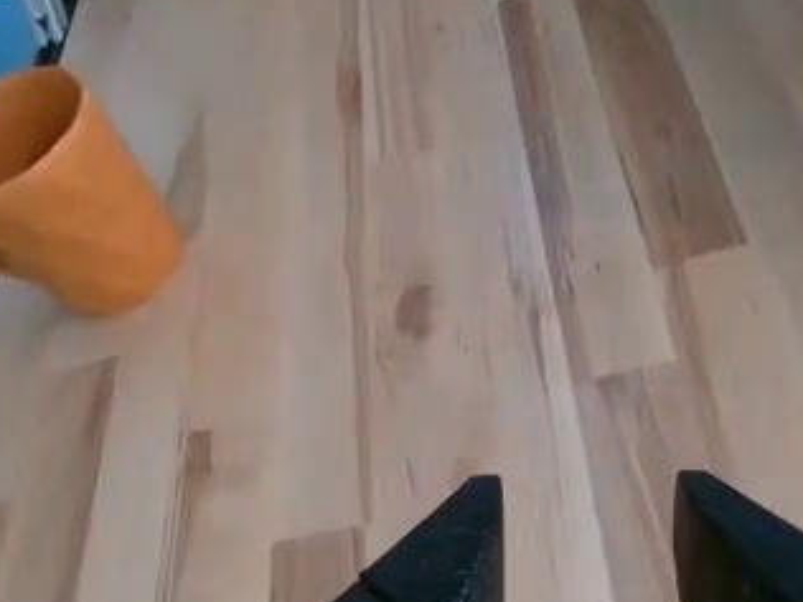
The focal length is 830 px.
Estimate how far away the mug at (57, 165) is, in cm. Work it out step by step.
Real size ~ 9.5 cm
Endpoints: (22, 278), (83, 86)
Apparent size = sqrt((83 - 22)**2 + (278 - 86)**2) = 201 px
Depth = focal length * real size / apparent size = 830 * 9.5 / 201 = 39.2 cm
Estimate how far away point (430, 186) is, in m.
0.426
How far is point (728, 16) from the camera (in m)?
0.442
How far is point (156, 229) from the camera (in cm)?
42.2
